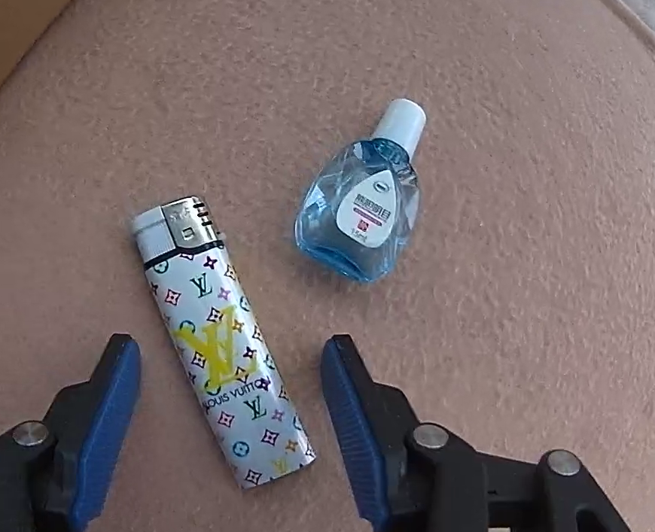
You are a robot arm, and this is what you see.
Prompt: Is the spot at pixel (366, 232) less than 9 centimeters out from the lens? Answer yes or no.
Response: no

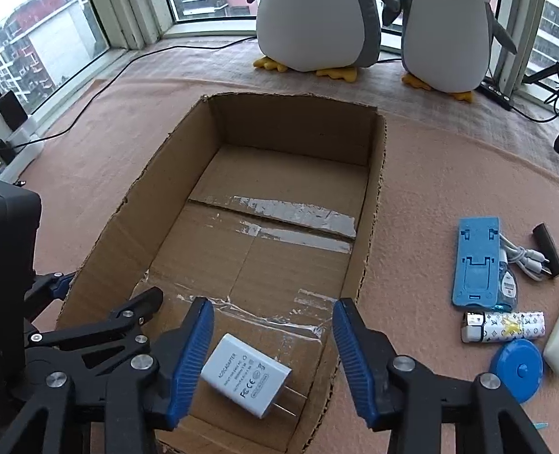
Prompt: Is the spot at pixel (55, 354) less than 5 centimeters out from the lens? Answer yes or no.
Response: no

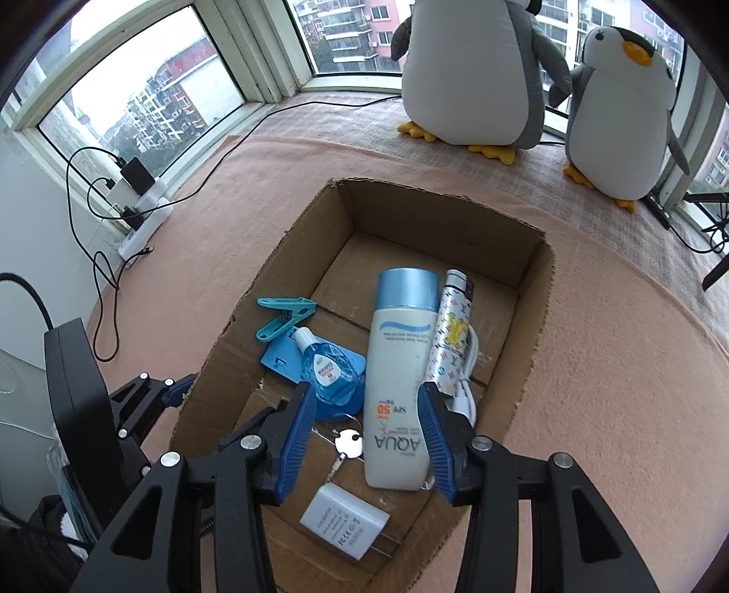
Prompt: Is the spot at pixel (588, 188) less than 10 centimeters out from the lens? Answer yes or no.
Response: no

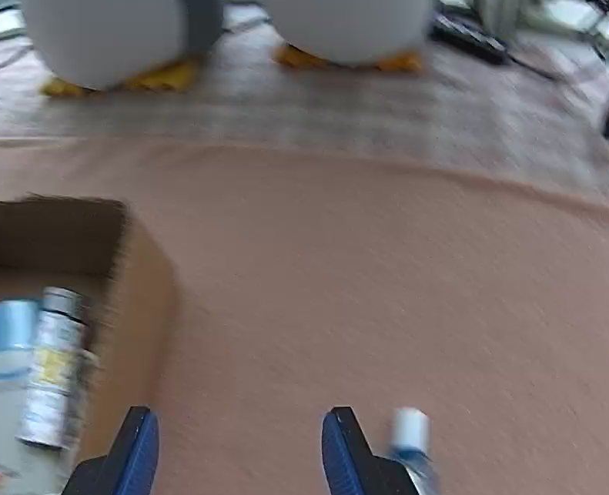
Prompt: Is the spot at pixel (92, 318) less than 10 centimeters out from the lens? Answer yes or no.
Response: no

